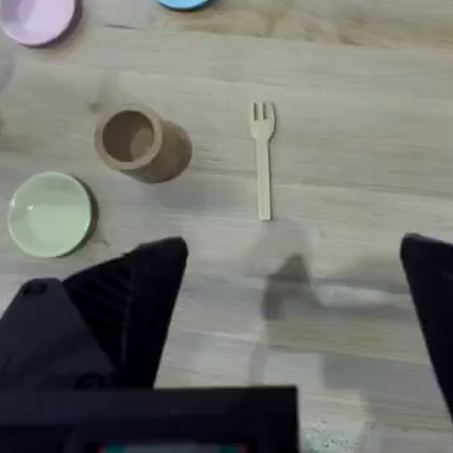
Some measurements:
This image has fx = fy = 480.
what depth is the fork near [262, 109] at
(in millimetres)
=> 442 mm from the camera.
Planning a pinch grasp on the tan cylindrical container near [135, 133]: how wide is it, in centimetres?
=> It measures about 5 cm.
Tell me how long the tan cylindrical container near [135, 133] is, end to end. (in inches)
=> Roughly 3 in at its longest.
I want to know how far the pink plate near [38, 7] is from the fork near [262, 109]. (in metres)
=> approx 0.25 m
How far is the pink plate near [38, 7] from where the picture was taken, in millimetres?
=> It's about 466 mm away.
